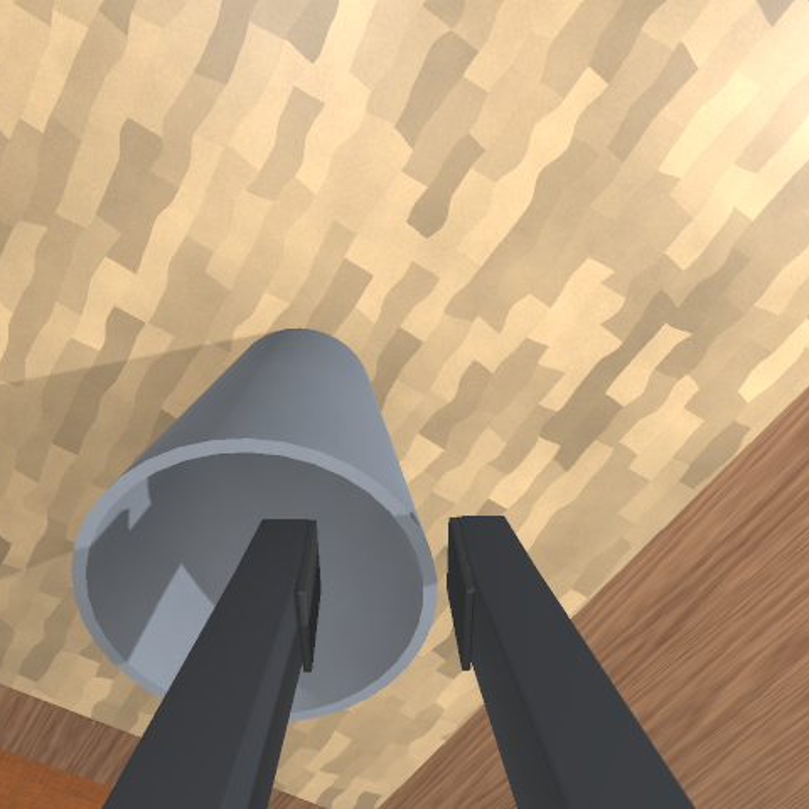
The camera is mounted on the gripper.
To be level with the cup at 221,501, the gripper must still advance 69 millimetres.
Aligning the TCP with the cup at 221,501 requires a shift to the left.
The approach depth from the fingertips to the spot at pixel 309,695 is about 10 millimetres.
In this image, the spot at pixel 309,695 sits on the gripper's left.
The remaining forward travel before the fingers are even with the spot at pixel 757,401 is 118 millimetres.
